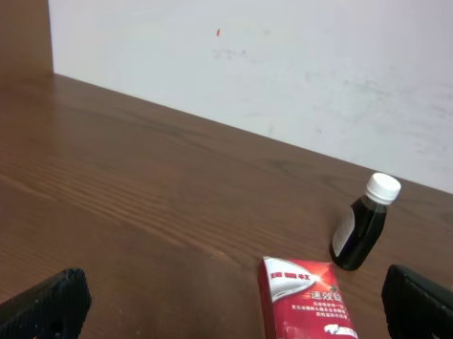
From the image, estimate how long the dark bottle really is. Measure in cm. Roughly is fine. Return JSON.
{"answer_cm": 12}
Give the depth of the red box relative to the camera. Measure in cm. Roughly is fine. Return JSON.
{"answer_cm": 26}
